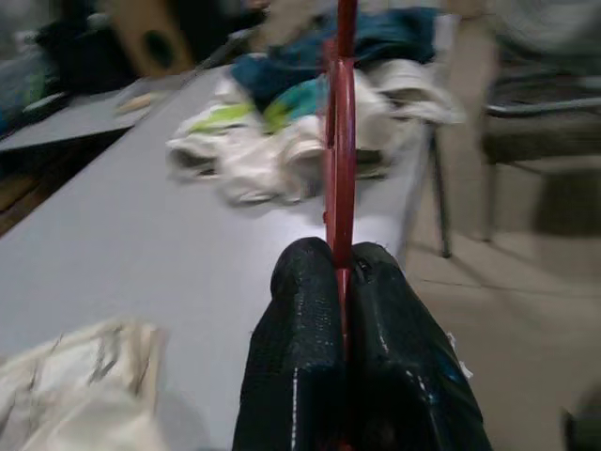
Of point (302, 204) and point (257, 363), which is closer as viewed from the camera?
point (257, 363)

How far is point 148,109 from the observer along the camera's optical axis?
0.90 m

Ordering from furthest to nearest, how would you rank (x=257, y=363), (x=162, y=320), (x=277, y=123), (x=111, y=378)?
1. (x=277, y=123)
2. (x=162, y=320)
3. (x=111, y=378)
4. (x=257, y=363)

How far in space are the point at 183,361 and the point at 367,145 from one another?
0.27 meters

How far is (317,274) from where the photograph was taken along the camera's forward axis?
7.3 cm

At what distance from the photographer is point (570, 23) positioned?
88.6cm

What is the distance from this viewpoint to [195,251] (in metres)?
0.43

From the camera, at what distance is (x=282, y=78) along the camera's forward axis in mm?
492

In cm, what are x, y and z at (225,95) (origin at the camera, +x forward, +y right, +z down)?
(67.6, -13.7, -23.3)

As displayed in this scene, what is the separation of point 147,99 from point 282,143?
2.111 feet

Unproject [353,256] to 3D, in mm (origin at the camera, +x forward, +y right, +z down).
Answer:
(83, 11, 6)

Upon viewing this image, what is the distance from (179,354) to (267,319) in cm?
29.1

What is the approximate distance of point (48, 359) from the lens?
0.36 m

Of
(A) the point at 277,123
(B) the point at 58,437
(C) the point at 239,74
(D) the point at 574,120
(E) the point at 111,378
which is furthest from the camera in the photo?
(D) the point at 574,120

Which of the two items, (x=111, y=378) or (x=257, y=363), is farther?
(x=111, y=378)

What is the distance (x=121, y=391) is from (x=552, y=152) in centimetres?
101.0

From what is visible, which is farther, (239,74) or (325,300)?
(239,74)

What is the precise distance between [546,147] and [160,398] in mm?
970

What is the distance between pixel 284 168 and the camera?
0.43 meters

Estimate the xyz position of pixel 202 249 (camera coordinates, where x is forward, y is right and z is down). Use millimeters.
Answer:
(428, -113, 26)

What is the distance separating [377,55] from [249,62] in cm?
22.8

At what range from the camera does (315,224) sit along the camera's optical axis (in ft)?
1.30

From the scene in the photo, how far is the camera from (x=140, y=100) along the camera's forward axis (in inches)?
37.24
